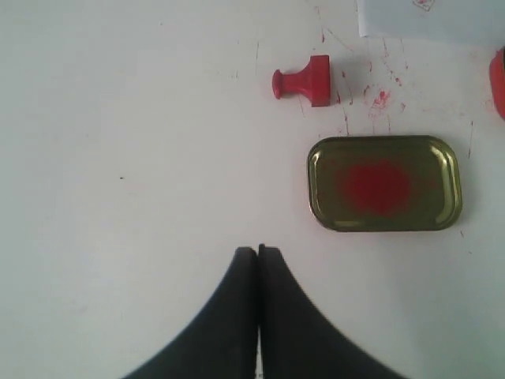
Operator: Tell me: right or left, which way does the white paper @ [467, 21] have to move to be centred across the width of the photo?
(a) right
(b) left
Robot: b
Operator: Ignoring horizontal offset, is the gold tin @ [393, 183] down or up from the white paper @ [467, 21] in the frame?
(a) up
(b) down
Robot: b
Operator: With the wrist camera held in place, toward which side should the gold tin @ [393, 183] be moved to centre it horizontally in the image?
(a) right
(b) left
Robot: b
